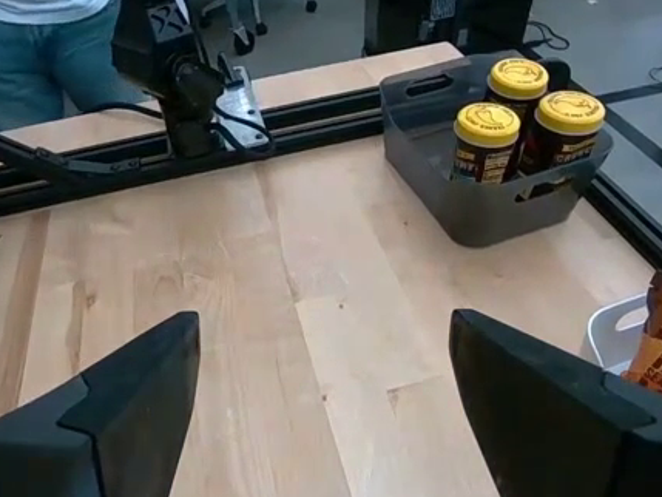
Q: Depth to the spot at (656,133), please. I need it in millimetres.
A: Roughly 2002 millimetres from the viewpoint.
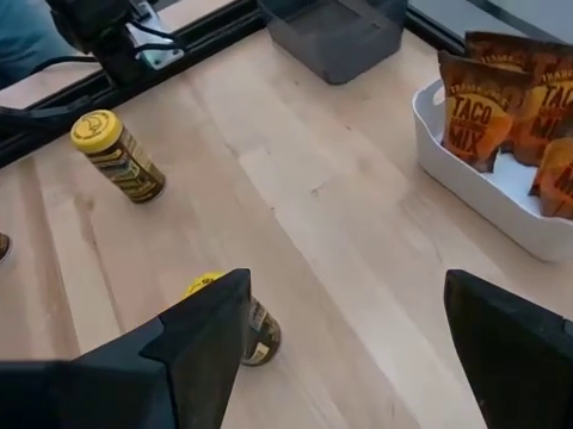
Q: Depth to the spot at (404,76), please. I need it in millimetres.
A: Roughly 484 millimetres from the viewpoint.
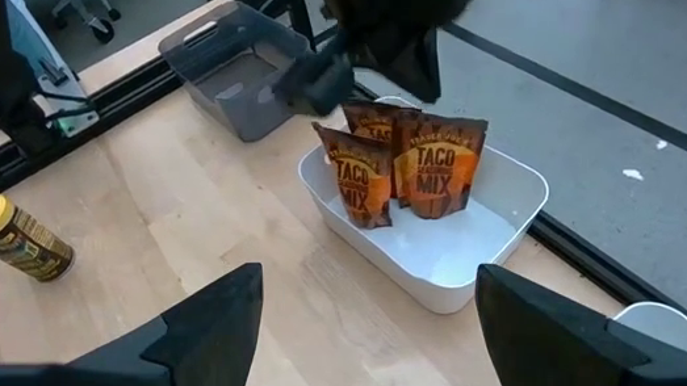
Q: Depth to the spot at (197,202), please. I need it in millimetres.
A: Roughly 504 millimetres from the viewpoint.
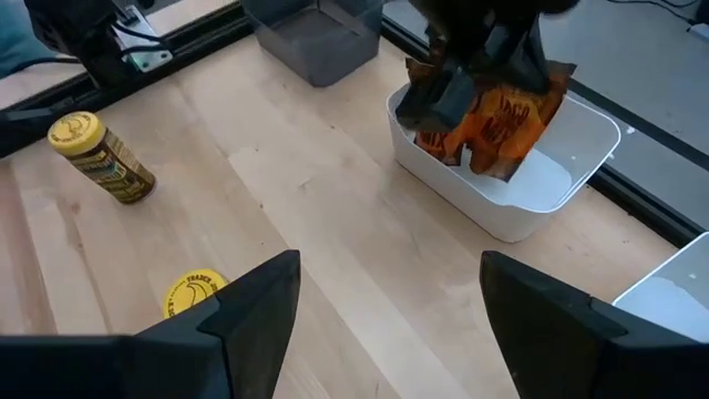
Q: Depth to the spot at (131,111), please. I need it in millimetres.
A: Roughly 518 millimetres from the viewpoint.
